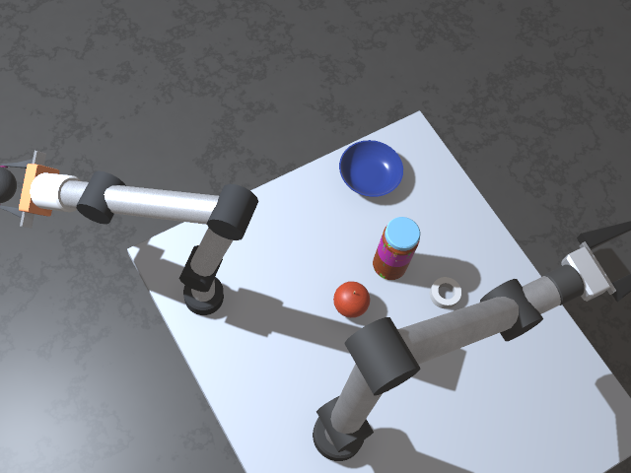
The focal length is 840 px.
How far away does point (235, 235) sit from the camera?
116.0 centimetres

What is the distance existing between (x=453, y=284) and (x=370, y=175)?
27.3cm

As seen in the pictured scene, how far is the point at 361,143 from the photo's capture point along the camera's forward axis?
5.441 feet

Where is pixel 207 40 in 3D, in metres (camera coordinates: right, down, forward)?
(-0.356, -0.646, 2.767)

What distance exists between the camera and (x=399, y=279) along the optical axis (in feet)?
5.170

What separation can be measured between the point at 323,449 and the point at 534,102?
1734 mm

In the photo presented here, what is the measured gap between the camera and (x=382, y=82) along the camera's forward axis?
2754mm

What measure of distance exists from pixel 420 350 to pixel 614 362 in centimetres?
156.0

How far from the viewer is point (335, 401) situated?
1324 mm

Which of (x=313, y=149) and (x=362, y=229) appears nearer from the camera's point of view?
(x=362, y=229)

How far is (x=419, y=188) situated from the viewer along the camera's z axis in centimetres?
166.2

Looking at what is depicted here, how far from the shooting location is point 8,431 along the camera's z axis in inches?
86.10

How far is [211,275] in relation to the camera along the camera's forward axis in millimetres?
1387

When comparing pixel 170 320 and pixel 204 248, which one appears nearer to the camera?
pixel 204 248

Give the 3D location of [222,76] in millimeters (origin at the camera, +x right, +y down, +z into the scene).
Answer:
(-301, -519, 2713)

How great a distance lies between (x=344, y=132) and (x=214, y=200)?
154.3 centimetres

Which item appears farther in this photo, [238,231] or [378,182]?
[378,182]

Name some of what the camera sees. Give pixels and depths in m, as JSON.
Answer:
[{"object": "jar", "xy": [396, 247], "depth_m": 1.446}, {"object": "bowl", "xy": [371, 168], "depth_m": 1.667}]
